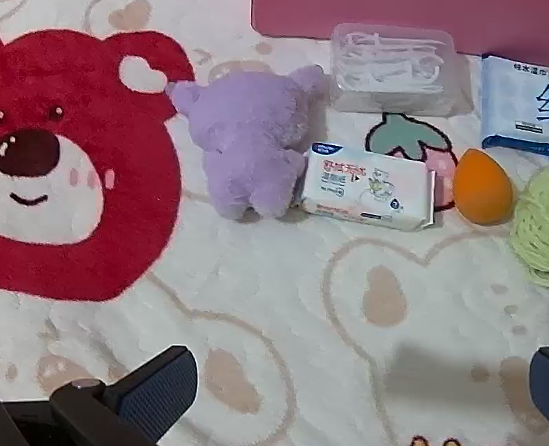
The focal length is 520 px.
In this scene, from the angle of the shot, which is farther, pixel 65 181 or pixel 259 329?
pixel 65 181

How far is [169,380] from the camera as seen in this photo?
0.123 metres

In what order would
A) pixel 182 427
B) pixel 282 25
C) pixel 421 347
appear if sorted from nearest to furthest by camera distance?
pixel 182 427
pixel 421 347
pixel 282 25

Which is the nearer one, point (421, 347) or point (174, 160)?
point (421, 347)

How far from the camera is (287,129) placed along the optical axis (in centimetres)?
32.3

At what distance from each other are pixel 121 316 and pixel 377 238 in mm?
167

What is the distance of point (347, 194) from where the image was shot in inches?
12.55

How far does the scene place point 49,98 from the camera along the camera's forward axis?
35.1 centimetres

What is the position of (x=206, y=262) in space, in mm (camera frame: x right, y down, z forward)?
(-42, 24, 316)

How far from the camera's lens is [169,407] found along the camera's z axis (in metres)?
0.123

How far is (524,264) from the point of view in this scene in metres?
0.320

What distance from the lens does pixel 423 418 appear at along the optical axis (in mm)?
284

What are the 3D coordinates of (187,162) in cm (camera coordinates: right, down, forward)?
(-5.8, -4.0, 34.1)

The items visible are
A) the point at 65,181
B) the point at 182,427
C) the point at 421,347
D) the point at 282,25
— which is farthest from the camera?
the point at 282,25

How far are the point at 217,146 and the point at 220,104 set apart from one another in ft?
0.091

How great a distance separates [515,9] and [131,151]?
28.5 cm

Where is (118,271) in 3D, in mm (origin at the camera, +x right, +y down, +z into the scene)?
(-97, 29, 311)

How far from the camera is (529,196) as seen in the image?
296 mm

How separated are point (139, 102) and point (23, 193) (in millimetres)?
103

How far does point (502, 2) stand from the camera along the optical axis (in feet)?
1.041

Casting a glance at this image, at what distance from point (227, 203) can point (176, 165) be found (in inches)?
2.20

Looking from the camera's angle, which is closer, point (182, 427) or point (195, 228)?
point (182, 427)

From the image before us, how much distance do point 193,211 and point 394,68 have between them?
0.167 metres
